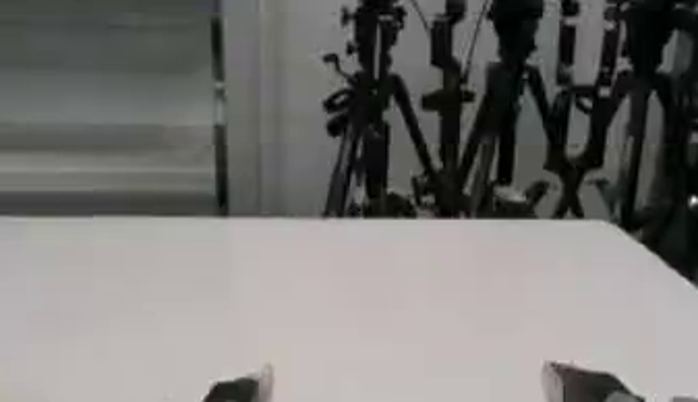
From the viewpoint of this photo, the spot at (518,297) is 0.53 meters away.
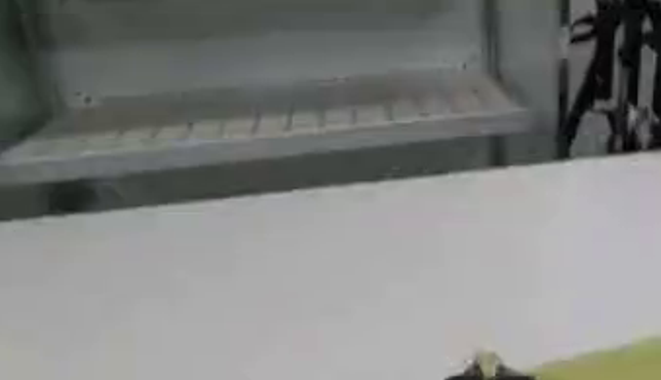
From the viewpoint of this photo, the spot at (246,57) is 1.42 meters away.
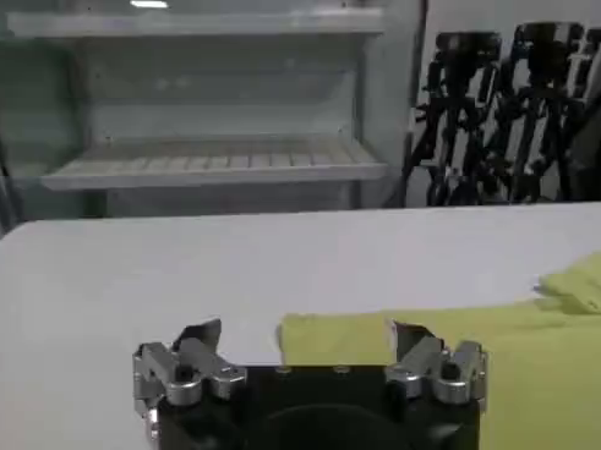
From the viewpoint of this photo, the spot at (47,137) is 1.08 meters away.
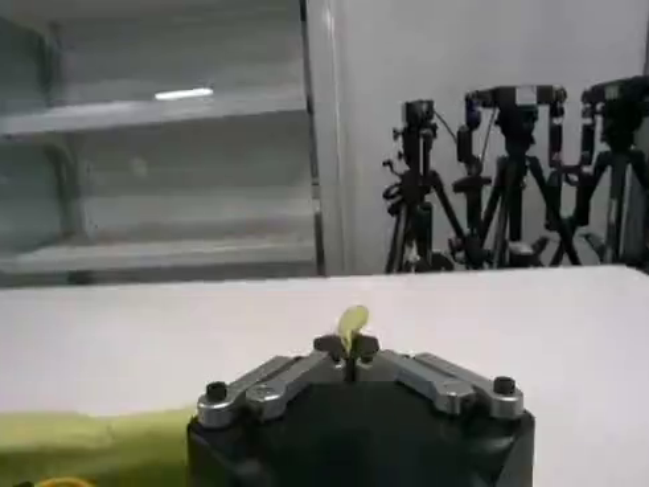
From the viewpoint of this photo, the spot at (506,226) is 1.18 meters away.
